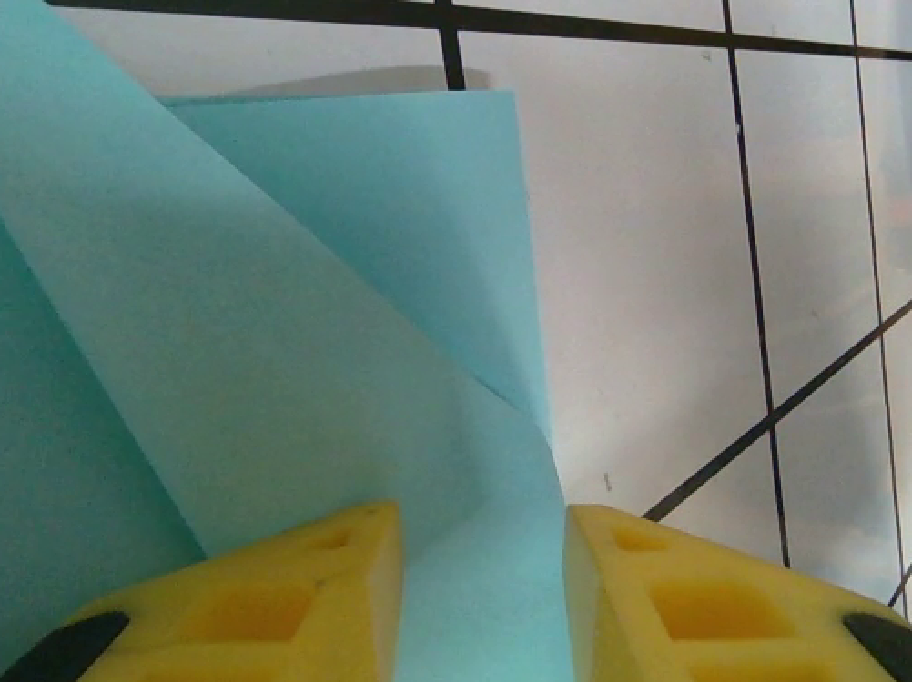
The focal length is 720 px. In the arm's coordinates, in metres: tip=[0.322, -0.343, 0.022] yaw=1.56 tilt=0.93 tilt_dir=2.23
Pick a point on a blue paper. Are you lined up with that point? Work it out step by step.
Blue paper: at (275, 390)
Spot straight below the gripper: (445, 529)
Gap right in the image ~ -0.025 m
Gap up in the image ~ 0.021 m
Image right, in the arm's axes = (cos(yaw), sin(yaw)) = (cos(1.56), sin(1.56)) = (0.011, 1.000)
Image up, in the arm's axes = (-sin(yaw), cos(yaw)) = (-1.000, 0.011)
Move = gap right * image right + gap up * image up = -0.025 * (0.011, 1.000) + 0.021 * (-1.000, 0.011) = (-0.021, -0.025) m
Target = tip + move = (0.322, -0.343) + (-0.021, -0.025) = (0.301, -0.368) m
Distance to move = sqrt((-0.021)**2 + (-0.025)**2) = 0.033 m
Lined up (within 0.02 m)? 0.033 >= 0.02, so no
